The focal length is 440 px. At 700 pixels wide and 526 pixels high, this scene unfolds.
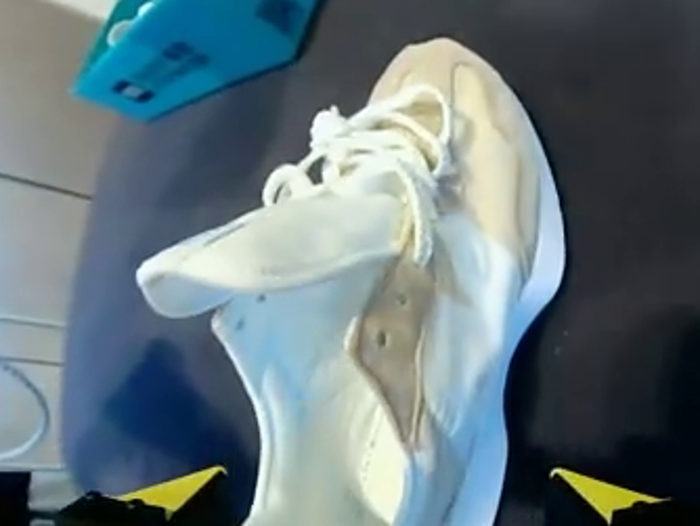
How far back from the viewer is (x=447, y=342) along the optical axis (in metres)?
0.15

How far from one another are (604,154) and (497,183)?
0.08 metres

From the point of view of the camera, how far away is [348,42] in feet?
1.15

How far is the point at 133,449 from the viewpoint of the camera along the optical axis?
0.46 meters

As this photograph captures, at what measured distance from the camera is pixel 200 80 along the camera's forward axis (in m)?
0.46

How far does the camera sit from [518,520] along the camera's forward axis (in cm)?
18.4

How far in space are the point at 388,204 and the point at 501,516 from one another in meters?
0.17

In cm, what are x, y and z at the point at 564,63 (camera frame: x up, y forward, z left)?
(12.3, 22.3, -12.4)

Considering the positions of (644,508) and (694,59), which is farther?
(694,59)

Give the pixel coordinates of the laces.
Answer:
(361,147)

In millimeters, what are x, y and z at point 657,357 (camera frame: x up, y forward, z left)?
(-40, 163, -139)

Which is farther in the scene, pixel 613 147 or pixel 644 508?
pixel 613 147

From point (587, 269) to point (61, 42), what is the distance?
1.74 meters

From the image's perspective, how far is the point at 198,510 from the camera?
0.09 m

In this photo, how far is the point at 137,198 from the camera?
1.909 ft

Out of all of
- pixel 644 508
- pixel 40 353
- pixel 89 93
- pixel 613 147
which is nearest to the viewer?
pixel 644 508

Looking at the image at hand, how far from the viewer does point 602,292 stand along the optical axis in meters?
0.19

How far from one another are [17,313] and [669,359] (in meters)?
2.03
